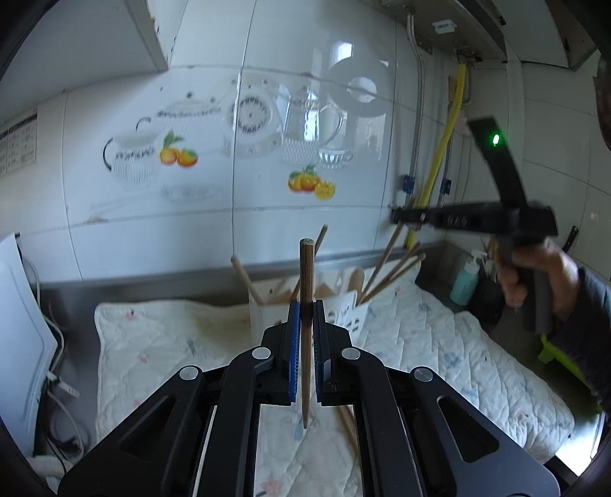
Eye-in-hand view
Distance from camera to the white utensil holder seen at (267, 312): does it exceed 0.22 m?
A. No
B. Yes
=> B. Yes
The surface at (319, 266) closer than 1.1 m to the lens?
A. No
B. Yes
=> B. Yes
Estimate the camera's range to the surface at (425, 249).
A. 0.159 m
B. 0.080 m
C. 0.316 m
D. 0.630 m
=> D. 0.630 m
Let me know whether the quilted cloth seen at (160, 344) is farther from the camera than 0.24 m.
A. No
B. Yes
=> B. Yes
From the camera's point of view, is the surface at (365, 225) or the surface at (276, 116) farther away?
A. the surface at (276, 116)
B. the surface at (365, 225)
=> B. the surface at (365, 225)
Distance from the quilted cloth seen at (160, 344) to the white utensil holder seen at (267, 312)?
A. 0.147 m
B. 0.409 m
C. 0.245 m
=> C. 0.245 m
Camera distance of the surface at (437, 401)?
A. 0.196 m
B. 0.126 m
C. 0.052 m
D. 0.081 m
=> C. 0.052 m
